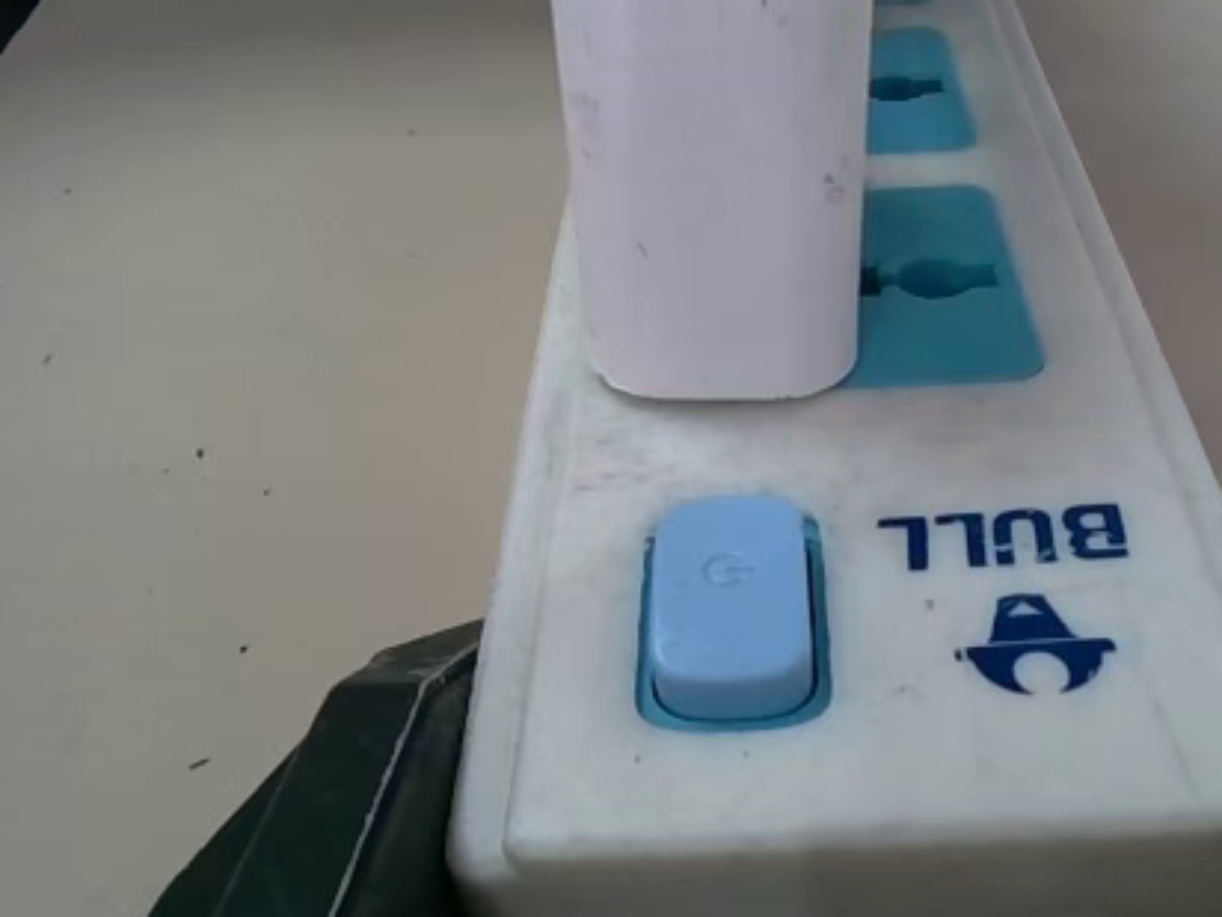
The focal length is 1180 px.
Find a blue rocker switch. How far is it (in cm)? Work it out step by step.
Pixel: (728, 609)
Edges: (642, 611), (820, 611)
Apparent span = 820 - 642 = 178 px
Actual span ≈ 1.2 cm
Depth = focal length * actual span / apparent span = 1180 * 1.2 / 178 = 8.0 cm
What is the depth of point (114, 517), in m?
0.135
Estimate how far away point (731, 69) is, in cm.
7.8
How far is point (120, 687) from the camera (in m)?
0.119
